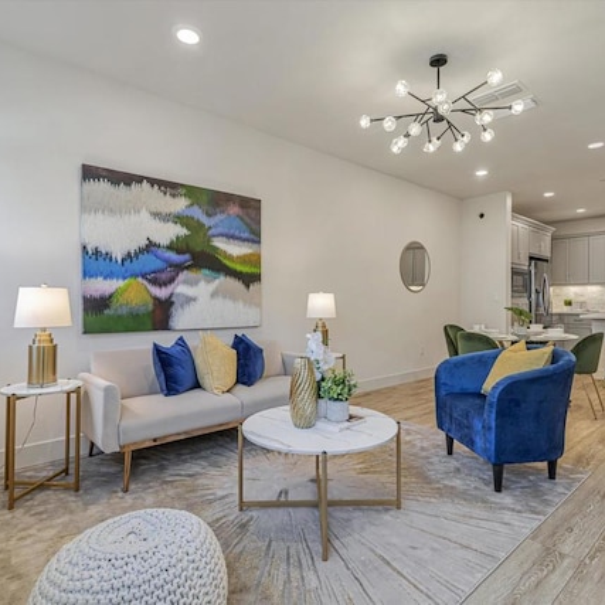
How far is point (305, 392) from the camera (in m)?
2.246
